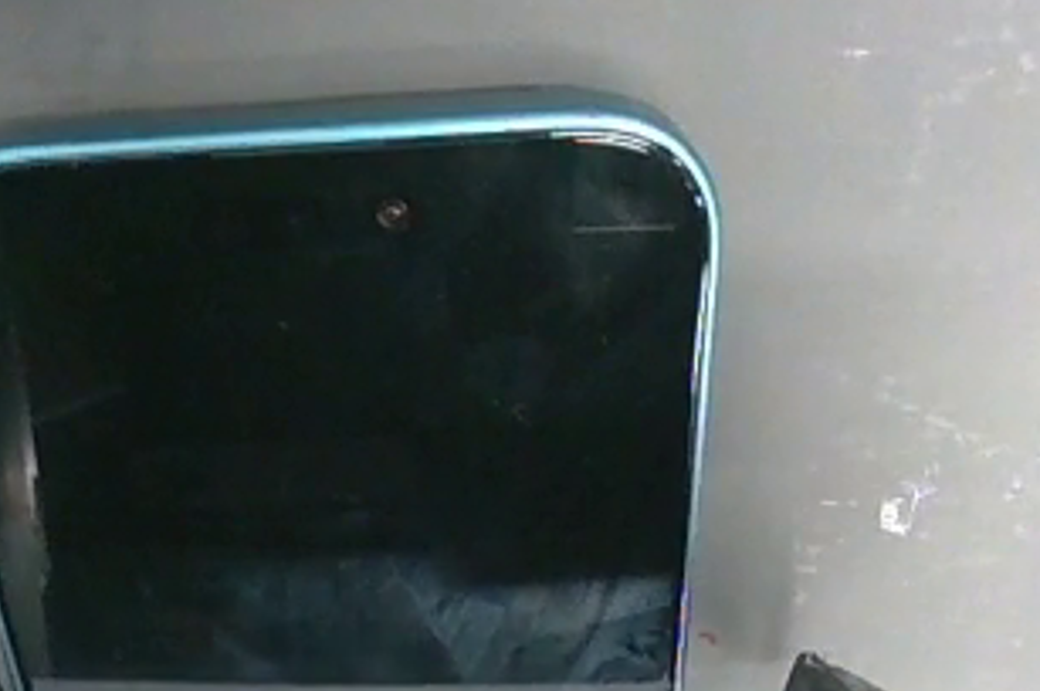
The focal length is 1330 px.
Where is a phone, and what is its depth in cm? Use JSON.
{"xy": [323, 394], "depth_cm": 12.7}
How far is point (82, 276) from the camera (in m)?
0.12
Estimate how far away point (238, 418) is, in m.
0.13
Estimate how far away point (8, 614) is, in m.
0.14
